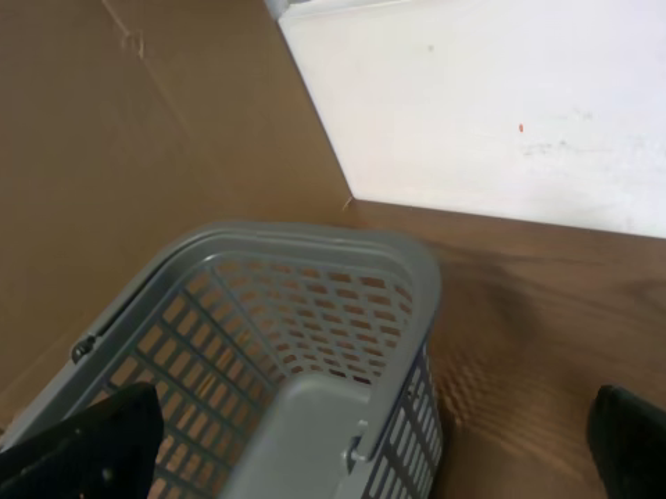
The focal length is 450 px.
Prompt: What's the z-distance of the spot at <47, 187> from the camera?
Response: 48.5 centimeters

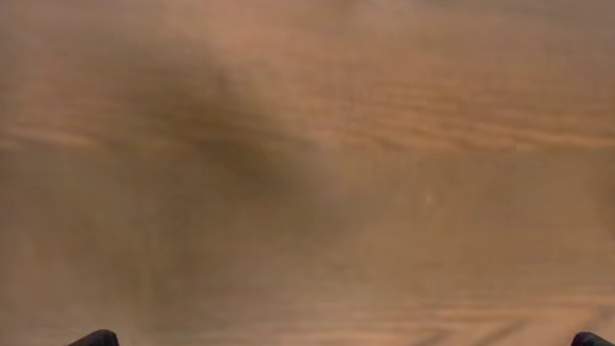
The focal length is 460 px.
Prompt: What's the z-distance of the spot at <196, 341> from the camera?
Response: 35.2 centimeters

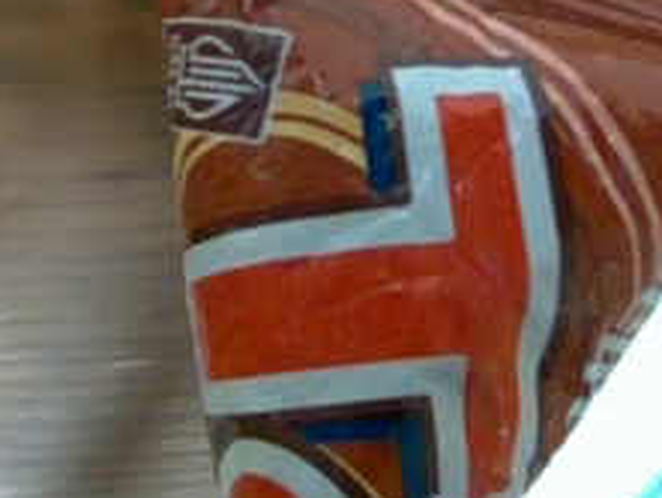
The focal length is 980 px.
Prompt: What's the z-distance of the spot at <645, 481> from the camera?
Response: 21.0 centimeters

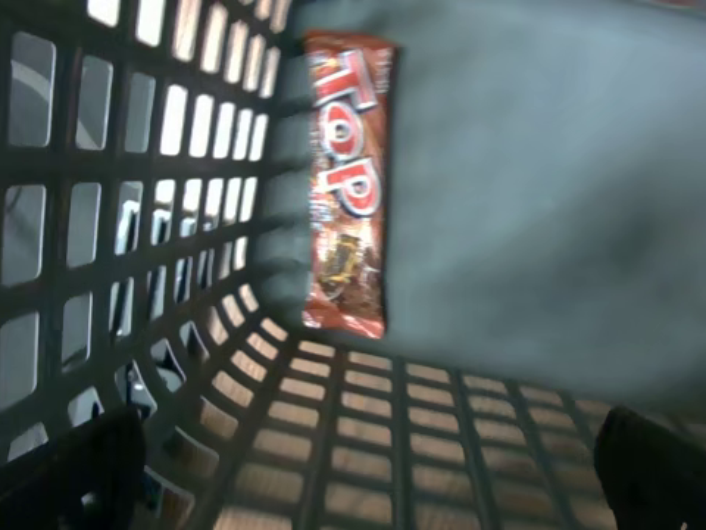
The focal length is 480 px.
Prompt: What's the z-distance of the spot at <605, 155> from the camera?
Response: 28.1 centimeters

